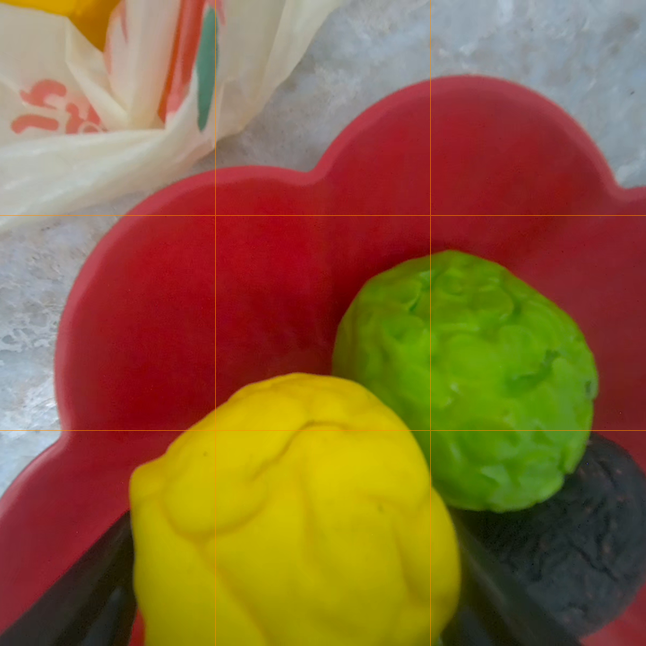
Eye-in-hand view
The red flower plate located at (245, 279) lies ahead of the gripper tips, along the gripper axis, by 0.044 m.
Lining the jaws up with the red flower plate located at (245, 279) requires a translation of 0.016 m left and 0.049 m up.
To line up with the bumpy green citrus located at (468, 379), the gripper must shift right.
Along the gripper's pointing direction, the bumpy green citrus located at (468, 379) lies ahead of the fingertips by 0.014 m.
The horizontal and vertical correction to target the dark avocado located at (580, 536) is 0.088 m right and 0.017 m down.
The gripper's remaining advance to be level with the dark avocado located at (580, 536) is 0.011 m.
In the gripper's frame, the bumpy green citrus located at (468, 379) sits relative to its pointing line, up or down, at 0.035 m up.
